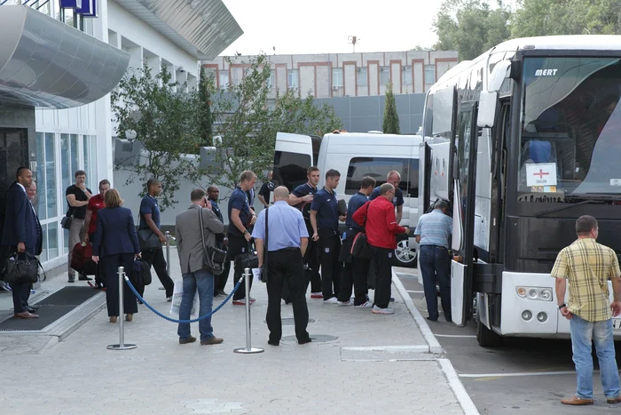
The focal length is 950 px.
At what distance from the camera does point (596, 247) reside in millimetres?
7910

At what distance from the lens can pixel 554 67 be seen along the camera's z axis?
9320 millimetres

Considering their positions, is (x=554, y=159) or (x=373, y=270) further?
(x=373, y=270)

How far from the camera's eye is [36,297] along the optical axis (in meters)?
14.9

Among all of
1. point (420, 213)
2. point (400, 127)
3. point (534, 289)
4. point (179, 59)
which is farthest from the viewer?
point (400, 127)

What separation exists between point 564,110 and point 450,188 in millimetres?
3202

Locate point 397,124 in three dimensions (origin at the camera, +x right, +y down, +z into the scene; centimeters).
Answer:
(473, -447, 5162)

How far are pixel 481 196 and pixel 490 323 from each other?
4.63ft

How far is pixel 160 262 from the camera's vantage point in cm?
1418

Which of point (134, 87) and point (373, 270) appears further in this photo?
point (134, 87)

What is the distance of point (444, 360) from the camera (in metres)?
9.66

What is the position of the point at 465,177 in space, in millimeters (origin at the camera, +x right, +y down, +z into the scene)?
(1698, -331, 10453)

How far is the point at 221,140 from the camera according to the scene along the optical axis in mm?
31609

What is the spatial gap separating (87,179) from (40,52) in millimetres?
10756

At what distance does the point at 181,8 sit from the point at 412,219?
2029cm

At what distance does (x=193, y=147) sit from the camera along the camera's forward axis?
95.1ft

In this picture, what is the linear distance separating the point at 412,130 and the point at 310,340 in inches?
1826

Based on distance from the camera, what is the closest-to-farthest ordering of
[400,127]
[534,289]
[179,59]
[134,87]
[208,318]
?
1. [534,289]
2. [208,318]
3. [134,87]
4. [179,59]
5. [400,127]

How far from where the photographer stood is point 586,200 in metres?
9.13

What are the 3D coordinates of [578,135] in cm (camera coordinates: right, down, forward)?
(260, -70, 923)

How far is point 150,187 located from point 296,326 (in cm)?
411

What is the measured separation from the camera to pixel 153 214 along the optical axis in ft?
46.2

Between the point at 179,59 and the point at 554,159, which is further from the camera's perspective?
the point at 179,59
